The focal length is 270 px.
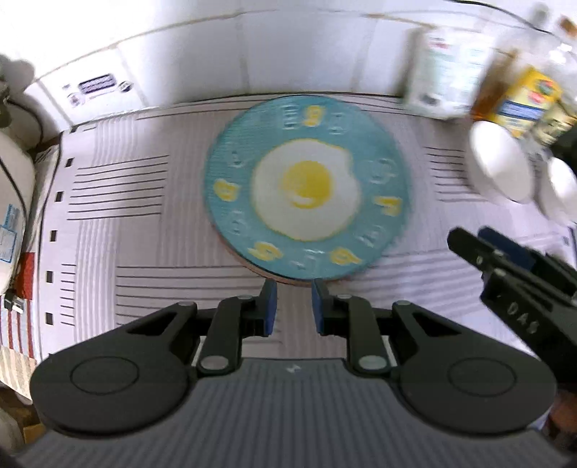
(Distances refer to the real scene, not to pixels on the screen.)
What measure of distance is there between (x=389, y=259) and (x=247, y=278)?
0.148 metres

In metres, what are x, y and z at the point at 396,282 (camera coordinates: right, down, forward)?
(0.107, 0.059, 0.264)

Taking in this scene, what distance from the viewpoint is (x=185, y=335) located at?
3.07 inches

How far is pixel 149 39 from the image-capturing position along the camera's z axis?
0.227 meters

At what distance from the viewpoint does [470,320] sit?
252mm

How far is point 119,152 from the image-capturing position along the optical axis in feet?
1.002

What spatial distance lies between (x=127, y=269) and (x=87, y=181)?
15.1cm

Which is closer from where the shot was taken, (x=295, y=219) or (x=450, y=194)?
(x=295, y=219)

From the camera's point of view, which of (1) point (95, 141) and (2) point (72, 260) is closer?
(2) point (72, 260)

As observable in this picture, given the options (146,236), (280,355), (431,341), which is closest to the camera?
(431,341)

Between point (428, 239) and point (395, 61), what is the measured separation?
0.239 m

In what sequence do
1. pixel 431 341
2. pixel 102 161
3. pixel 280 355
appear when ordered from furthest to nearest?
pixel 102 161 > pixel 280 355 > pixel 431 341

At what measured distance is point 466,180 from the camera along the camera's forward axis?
315 millimetres

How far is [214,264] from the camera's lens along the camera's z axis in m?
0.265

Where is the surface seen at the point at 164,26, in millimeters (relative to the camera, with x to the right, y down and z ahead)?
(-145, -225, 218)

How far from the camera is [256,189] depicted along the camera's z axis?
0.273 m

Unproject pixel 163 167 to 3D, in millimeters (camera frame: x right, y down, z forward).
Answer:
(-158, -71, 299)

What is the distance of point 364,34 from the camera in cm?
26.0

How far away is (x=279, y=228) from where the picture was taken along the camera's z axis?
0.263m

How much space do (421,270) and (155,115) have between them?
0.395m

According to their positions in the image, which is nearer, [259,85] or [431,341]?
[431,341]

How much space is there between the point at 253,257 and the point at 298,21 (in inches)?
10.28

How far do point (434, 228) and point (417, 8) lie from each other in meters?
0.269
